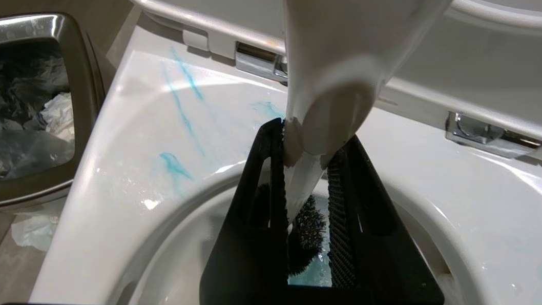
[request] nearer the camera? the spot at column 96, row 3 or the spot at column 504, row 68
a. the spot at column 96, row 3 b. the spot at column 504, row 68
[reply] b
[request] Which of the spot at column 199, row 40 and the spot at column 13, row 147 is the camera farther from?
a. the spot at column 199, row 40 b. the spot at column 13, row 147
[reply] b
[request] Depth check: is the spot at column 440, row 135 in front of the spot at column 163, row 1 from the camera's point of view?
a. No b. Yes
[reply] a
